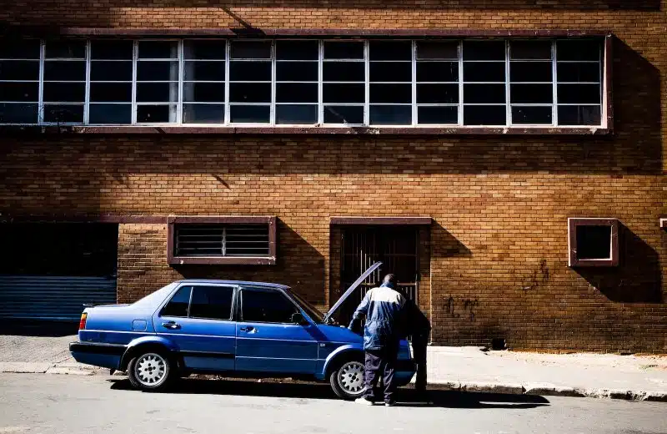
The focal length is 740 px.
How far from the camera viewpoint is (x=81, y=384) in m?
9.45

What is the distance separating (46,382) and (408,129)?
24.1 feet

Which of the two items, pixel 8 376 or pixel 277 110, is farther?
pixel 277 110

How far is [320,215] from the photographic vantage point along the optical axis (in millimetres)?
13344

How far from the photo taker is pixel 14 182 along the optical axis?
1342 centimetres

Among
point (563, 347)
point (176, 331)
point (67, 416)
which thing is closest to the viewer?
point (67, 416)

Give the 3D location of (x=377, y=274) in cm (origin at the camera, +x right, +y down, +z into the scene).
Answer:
(80, 104, 1349)

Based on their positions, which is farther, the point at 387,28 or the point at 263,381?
the point at 387,28

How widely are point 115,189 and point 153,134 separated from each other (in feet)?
3.95

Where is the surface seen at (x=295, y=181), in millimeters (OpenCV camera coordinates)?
(-687, -642, 13383)

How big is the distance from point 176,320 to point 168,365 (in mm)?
539

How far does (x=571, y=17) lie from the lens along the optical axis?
13.6 m

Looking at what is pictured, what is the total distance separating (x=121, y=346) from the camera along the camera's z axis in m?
9.01

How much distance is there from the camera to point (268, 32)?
13.5 m

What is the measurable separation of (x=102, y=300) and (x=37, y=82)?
4.24 meters

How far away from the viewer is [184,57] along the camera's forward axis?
13.7m

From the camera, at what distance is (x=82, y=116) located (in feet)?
44.8

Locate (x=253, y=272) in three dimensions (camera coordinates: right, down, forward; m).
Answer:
(-1.43, 1.00, 13.27)

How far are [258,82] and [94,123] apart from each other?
3.11 m

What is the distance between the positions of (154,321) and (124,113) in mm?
5810

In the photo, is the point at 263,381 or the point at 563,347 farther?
the point at 563,347

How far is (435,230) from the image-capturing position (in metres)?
13.3

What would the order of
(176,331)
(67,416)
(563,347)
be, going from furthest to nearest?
(563,347)
(176,331)
(67,416)
